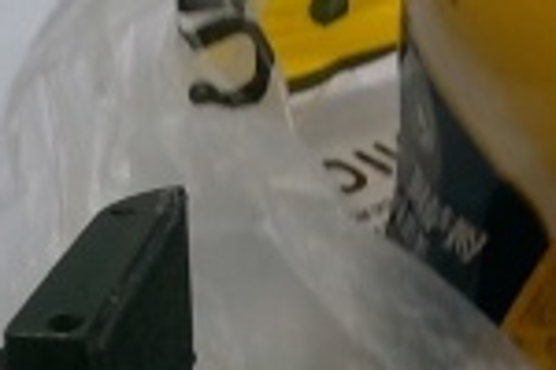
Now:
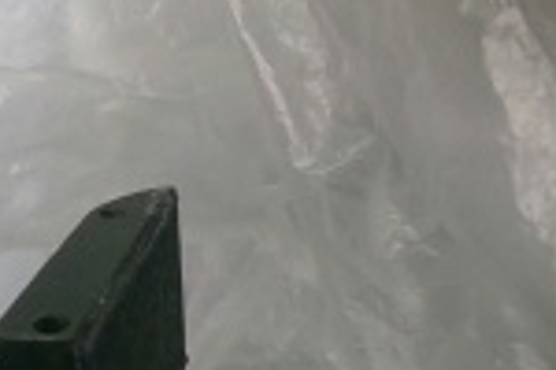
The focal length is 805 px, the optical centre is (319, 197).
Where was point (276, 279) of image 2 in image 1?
out of view
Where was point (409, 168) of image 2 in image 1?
out of view
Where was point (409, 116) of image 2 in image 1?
out of view
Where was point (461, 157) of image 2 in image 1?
out of view
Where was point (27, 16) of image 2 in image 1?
out of view
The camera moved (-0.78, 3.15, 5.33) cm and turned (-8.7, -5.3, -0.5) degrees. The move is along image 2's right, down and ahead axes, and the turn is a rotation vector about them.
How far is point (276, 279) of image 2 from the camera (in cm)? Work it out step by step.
Match in image 1: out of view, so can't triangulate
Depth ≈ 11.2 cm
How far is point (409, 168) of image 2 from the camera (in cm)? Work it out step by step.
Match in image 1: out of view, so can't triangulate
Depth ≈ 12.0 cm
